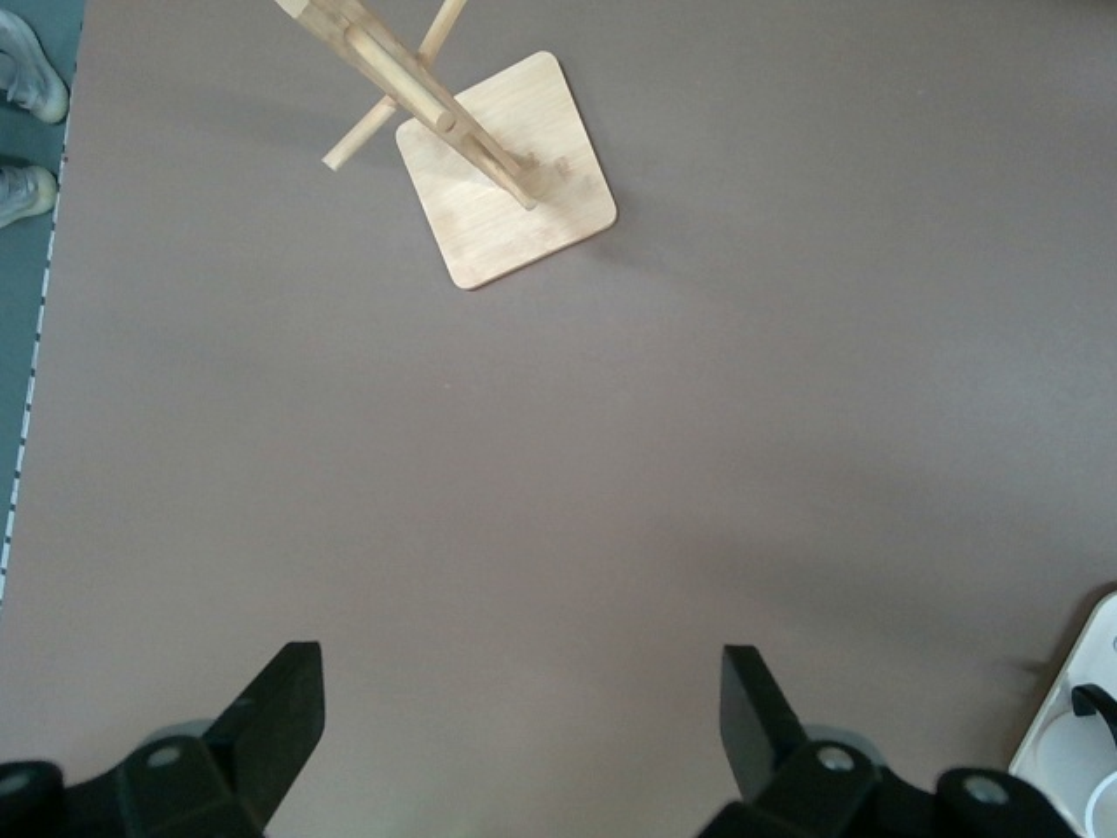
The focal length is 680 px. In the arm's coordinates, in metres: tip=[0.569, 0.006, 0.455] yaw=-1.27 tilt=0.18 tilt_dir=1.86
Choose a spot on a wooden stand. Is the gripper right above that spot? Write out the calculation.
Wooden stand: at (507, 184)
Spot straight below the gripper: (643, 450)
Offset right in the image ~ -0.090 m
Offset up in the image ~ 0.211 m
Image right, in the arm's axes = (cos(yaw), sin(yaw)) = (cos(-1.27), sin(-1.27)) = (0.296, -0.955)
Image up, in the arm's axes = (-sin(yaw), cos(yaw)) = (0.955, 0.296)
Move = offset right * image right + offset up * image up = -0.090 * (0.296, -0.955) + 0.211 * (0.955, 0.296) = (0.175, 0.148) m
Goal = tip + move = (0.569, 0.006) + (0.175, 0.148) = (0.744, 0.154) m
Distance to move = sqrt(0.175**2 + 0.148**2) = 0.229 m
Lined up (within 0.02 m)? 0.229 >= 0.02, so no
